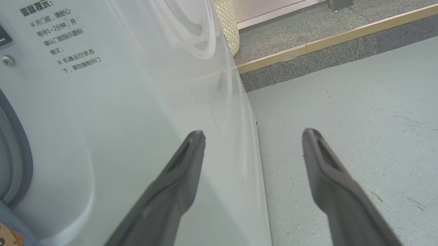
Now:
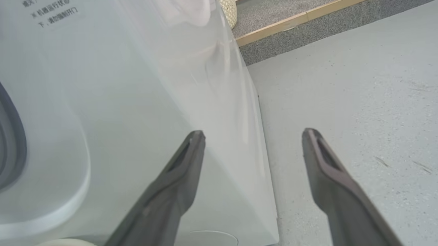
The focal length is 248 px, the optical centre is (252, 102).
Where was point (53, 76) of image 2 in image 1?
[70, 114]
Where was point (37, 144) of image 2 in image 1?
[43, 171]
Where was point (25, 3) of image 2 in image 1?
[52, 51]
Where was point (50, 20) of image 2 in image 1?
[74, 67]
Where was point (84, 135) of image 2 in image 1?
[91, 167]
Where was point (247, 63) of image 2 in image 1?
[247, 90]
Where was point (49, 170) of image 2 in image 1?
[51, 197]
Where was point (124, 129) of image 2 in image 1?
[130, 163]
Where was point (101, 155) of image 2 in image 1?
[105, 186]
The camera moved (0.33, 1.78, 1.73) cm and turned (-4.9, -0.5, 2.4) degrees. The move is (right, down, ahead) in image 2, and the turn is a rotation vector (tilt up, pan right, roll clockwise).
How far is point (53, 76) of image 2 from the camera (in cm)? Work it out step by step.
Match in image 1: (70, 114)
Lens distortion: small
With the camera's turn undone = (70, 114) rotated by (4.9, 0.5, -2.4) degrees = (74, 100)
Disparity in y = 100 - 76 = 24 px
Pixels from centre = 100 - 102 = -2 px
Depth = (focal length · move down - pixels from centre · move ahead) / disparity = (248 · 1.78 - (-2) · 1.73) / 24 = (441.44 - (-3.46)) / 24 = 444.9 / 24 = 18.5 cm
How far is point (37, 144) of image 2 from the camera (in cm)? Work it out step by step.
Match in image 1: (43, 171)
Lens distortion: too large to triangulate
Depth ≈ 25.3 cm
